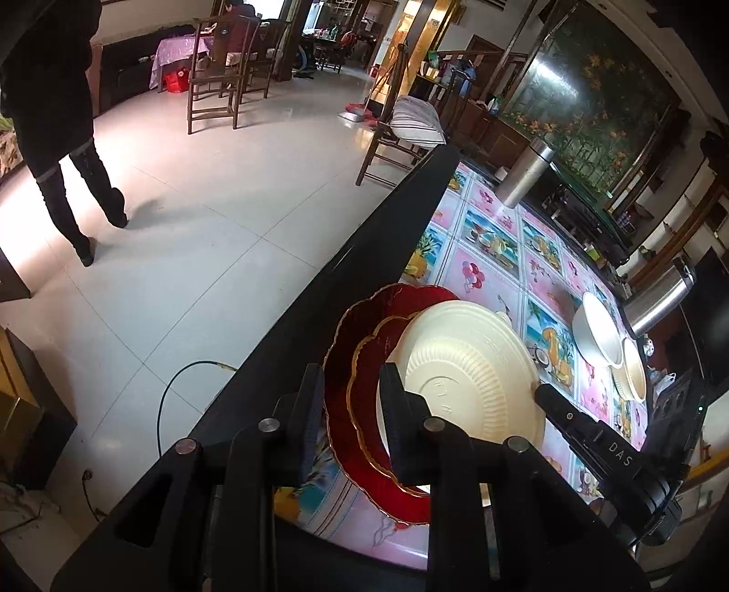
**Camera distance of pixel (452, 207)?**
about 0.45 meters

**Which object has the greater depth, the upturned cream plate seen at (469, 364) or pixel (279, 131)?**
pixel (279, 131)

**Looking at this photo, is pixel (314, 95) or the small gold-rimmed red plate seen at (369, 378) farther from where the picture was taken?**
pixel (314, 95)

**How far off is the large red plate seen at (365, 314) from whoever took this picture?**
about 0.22 meters

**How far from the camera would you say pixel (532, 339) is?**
about 0.33 meters

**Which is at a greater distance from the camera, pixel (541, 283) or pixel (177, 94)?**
pixel (177, 94)

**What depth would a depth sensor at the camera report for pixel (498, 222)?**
about 0.50 meters

